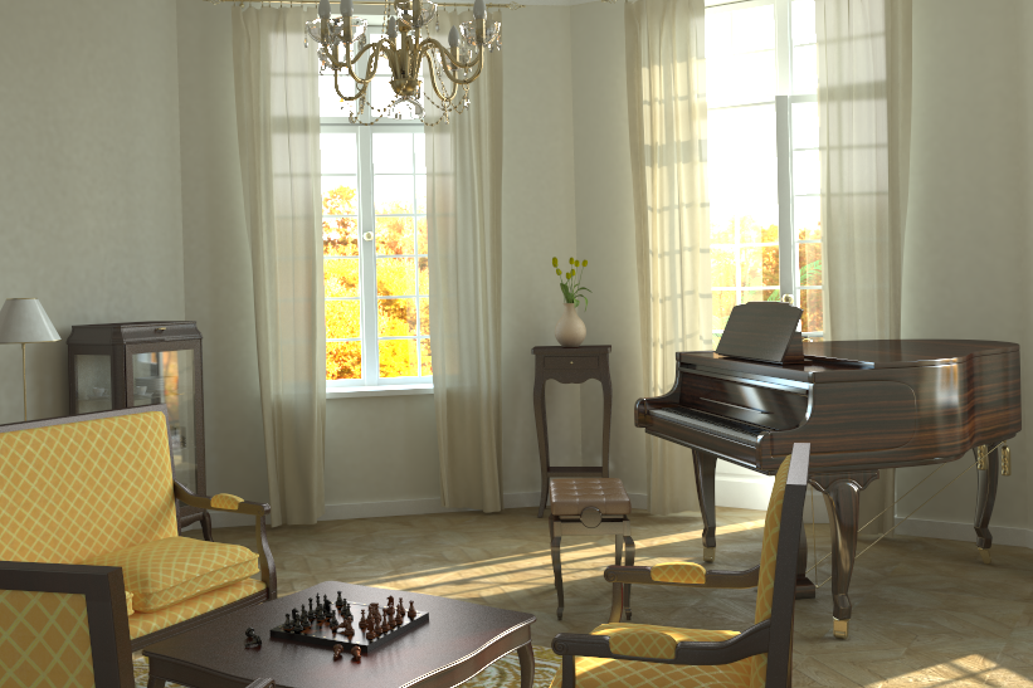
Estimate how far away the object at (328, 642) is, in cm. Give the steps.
Endpoints: (270, 637), (429, 615)
Real size: about 50.6 cm
Size in pixels = sqrt((429 - 270)^2 + (637 - 615)^2) = 161 px
Focal length: about 1120 px
Distance from the camera = focal length * real size / size in pixels = 1120 * 50.6 / 161 = 352.0 cm
